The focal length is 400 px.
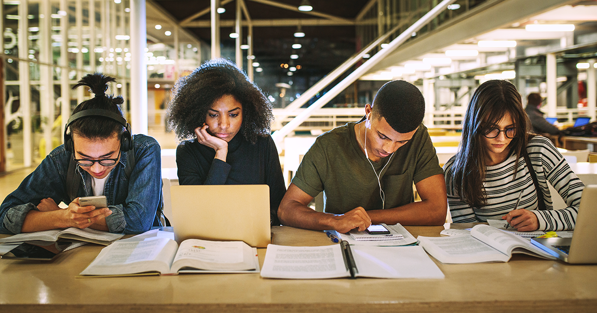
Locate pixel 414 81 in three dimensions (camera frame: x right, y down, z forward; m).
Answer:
(3.75, -2.43, 13.05)

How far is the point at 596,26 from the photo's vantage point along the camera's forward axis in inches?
238

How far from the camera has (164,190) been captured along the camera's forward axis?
2002 millimetres

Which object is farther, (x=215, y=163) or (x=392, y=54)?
(x=392, y=54)

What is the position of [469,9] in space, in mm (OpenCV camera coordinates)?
(3035, -2602, 7137)

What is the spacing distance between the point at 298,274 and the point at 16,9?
804 cm

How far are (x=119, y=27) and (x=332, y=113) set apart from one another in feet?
23.3

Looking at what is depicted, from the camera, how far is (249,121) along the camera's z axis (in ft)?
6.70

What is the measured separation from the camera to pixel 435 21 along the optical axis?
9.21m

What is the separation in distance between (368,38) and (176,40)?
7.16 meters

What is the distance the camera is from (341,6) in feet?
47.1

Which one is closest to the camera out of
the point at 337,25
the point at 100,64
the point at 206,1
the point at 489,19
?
the point at 489,19

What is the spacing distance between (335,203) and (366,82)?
13.0 meters

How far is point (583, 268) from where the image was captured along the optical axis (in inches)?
43.6

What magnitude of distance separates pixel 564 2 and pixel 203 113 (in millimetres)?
4332

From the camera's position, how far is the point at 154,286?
1.01 meters

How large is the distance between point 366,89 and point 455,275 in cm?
1373

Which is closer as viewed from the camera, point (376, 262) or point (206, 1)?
point (376, 262)

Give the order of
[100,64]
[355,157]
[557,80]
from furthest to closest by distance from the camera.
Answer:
1. [100,64]
2. [557,80]
3. [355,157]

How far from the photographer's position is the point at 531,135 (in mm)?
1802

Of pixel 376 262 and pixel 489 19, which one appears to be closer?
pixel 376 262

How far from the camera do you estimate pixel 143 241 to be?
1.34m

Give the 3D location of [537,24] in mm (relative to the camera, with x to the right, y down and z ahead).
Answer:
(3448, -1898, 5801)
